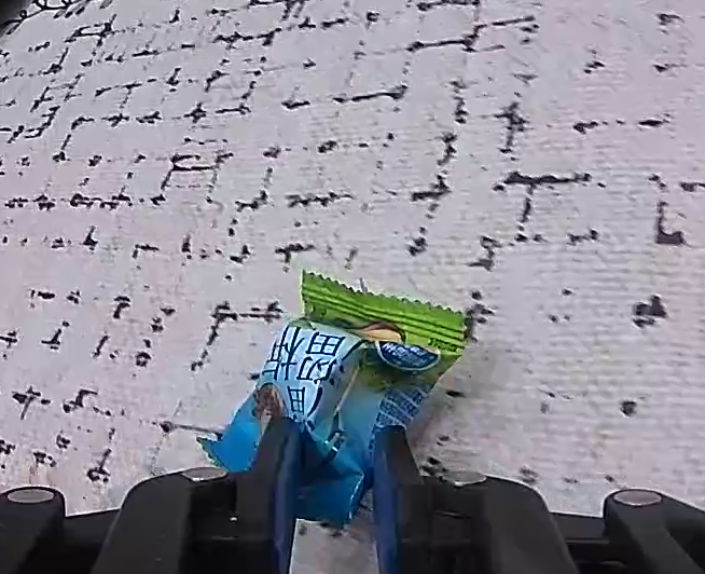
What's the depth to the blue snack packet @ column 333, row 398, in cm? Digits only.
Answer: 13.7
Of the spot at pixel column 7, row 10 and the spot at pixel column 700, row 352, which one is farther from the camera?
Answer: spot at pixel column 7, row 10
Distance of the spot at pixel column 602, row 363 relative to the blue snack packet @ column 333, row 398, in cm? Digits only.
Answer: 7.1
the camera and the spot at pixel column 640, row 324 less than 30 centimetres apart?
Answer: yes
